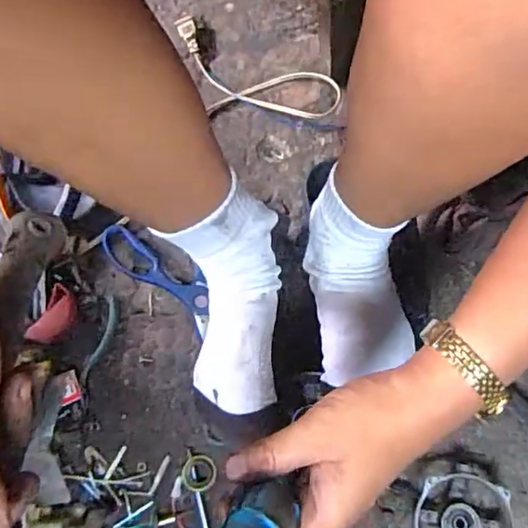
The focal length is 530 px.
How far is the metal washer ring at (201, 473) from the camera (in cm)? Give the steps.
Opposite edges: (199, 453), (199, 492)
Real size ≈ 3.6 cm
Size in the image = 492 − 453 = 39 px
Depth = focal length × real size / size in the image = 530 × 3.6 / 39 = 48.9 cm
